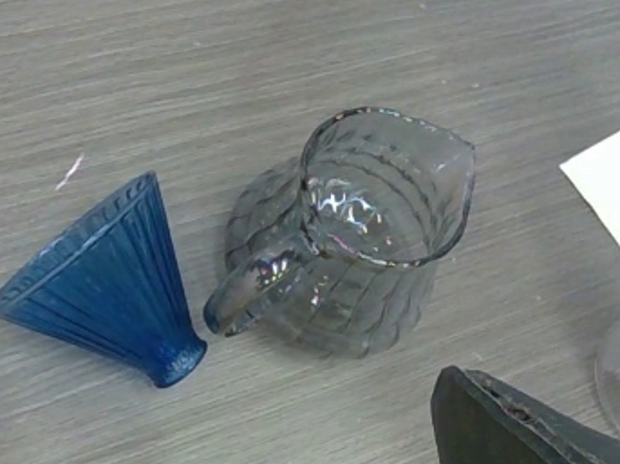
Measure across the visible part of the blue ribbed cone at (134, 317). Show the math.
Actual span ≈ 9.1 cm
Edge pixels: (63, 232), (183, 376)
Span in the image = √((183 − 63)² + (376 − 232)²) = 187 px
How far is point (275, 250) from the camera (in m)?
0.328
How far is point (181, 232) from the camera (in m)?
0.409
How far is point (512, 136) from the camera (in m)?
0.477
